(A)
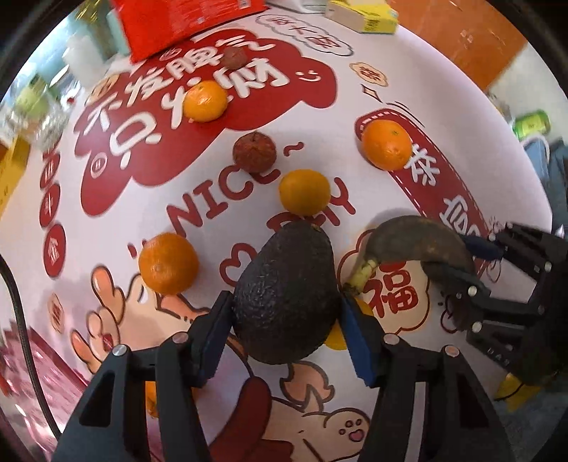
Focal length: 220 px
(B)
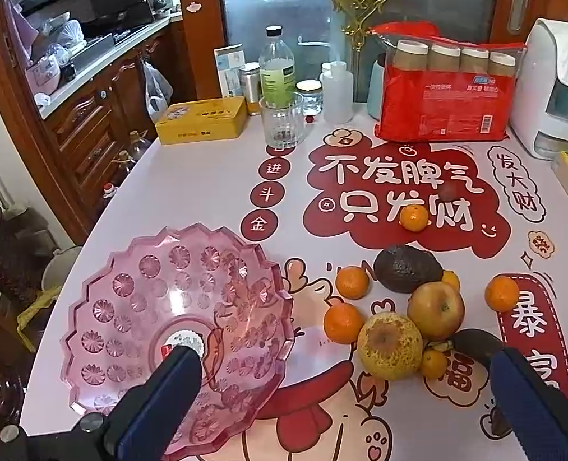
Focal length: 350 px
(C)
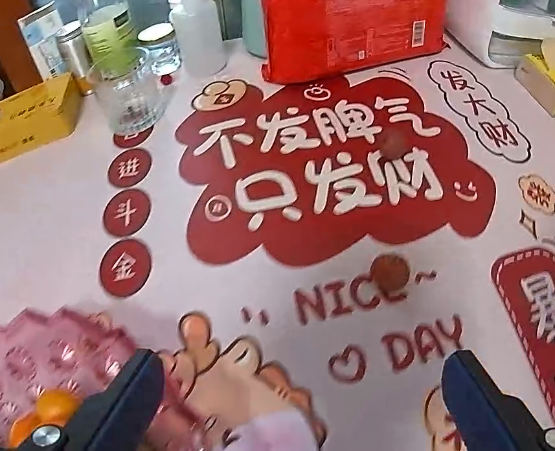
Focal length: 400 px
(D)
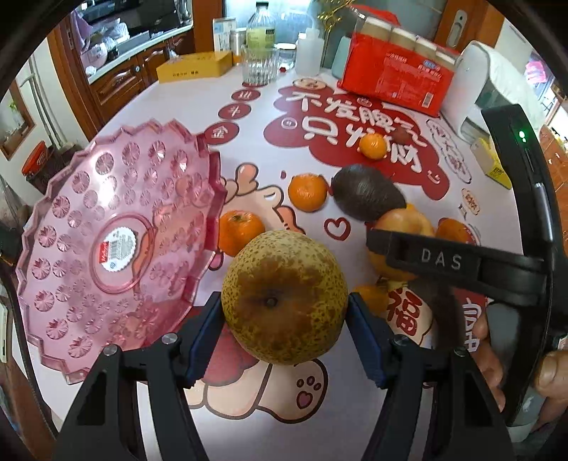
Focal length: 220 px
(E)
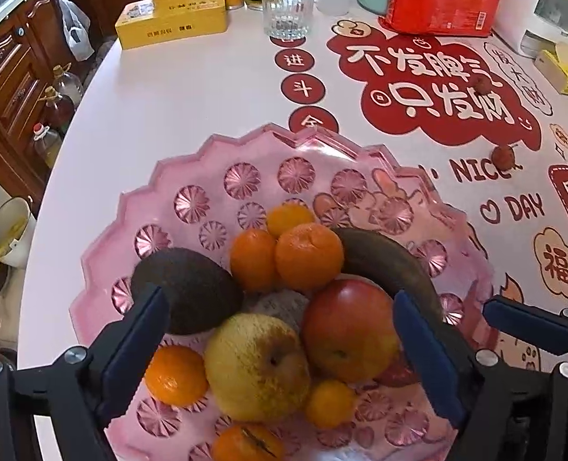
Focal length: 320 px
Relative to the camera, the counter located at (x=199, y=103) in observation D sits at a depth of 13.2 inches.
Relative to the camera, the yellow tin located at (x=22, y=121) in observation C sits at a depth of 18.0 inches.
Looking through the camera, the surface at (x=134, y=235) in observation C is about 15.1 inches away.
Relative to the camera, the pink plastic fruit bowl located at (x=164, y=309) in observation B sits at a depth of 16.6 inches.
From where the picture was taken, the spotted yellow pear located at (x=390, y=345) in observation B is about 12.2 inches away.
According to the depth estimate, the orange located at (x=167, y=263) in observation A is 4.6 inches from the camera.
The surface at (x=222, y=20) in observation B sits 26.8 inches from the camera.
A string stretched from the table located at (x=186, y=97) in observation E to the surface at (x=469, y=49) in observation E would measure 20.9 inches.
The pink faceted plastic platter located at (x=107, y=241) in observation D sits 7.8 inches from the camera.
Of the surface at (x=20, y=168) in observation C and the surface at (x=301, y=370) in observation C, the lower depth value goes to the surface at (x=301, y=370) in observation C.
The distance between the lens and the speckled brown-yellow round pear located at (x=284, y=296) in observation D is 3.6 inches.
